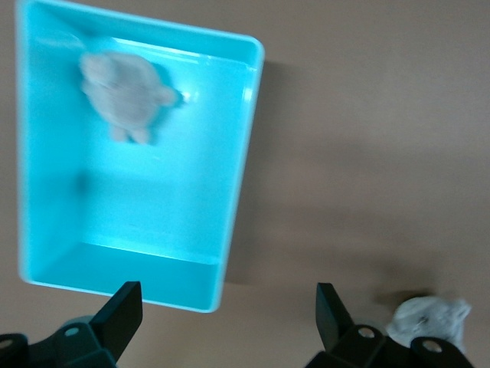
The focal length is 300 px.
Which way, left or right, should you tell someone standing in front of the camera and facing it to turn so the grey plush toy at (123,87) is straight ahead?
right
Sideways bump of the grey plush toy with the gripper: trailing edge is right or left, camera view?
right
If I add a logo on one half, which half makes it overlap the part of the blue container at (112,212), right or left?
left
